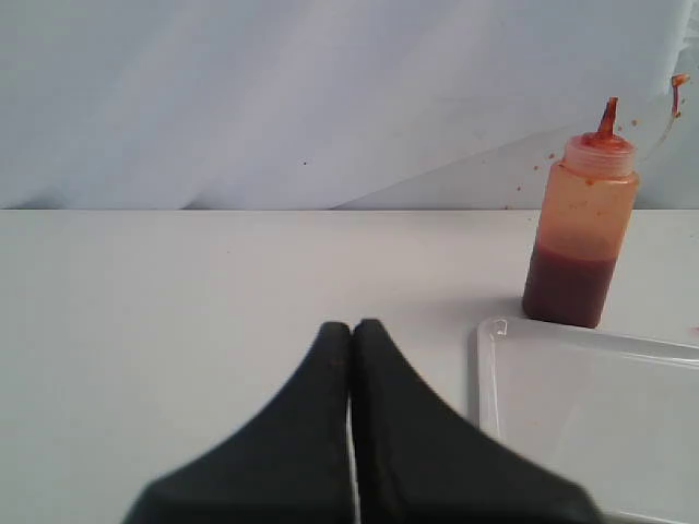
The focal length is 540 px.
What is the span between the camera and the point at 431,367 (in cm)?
44.5

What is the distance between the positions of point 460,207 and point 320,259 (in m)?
0.24

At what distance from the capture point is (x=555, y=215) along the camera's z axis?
1.511ft

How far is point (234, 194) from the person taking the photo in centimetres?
71.0

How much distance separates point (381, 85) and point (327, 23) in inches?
3.75

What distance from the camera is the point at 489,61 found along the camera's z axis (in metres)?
0.65

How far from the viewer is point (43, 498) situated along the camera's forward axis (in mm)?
324

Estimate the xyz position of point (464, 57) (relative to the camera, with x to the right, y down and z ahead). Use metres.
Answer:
(0.139, -0.216, 0.645)

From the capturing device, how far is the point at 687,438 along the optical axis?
38.4cm

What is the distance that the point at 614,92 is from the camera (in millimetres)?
687

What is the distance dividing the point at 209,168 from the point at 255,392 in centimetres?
36.3

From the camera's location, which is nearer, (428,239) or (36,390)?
(36,390)

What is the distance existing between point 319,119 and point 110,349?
1.184 feet

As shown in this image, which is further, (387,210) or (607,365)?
(387,210)

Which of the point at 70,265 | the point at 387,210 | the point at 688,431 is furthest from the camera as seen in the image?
the point at 387,210

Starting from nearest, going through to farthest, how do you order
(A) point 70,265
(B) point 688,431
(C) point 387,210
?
(B) point 688,431, (A) point 70,265, (C) point 387,210

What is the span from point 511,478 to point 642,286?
595mm

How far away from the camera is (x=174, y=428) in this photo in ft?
1.24

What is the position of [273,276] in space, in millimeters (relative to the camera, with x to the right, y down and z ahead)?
(-78, 41, 567)

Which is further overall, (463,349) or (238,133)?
(238,133)

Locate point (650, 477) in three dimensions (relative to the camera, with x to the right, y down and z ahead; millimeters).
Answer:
(196, 155, 352)

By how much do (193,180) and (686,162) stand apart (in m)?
0.69

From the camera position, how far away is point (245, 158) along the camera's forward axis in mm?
685
